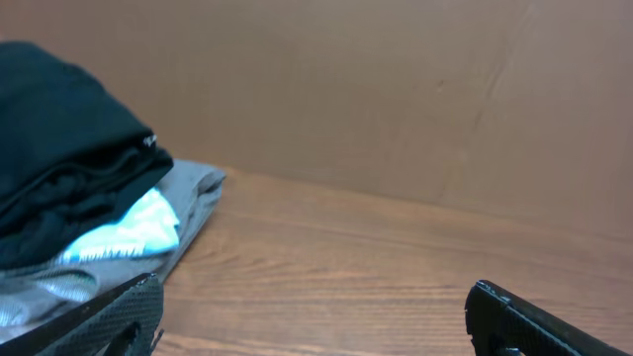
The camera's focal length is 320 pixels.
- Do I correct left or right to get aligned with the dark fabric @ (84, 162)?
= left
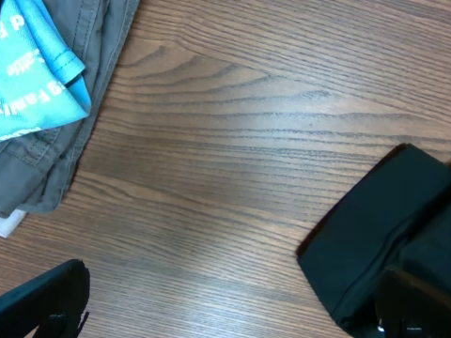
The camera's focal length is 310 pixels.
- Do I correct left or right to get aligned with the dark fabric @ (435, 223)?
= right
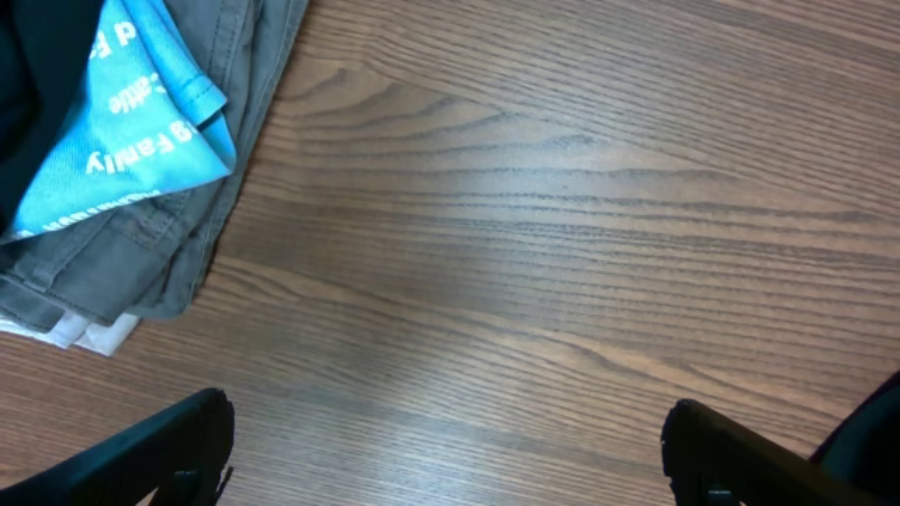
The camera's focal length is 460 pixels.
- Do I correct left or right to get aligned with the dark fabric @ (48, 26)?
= left
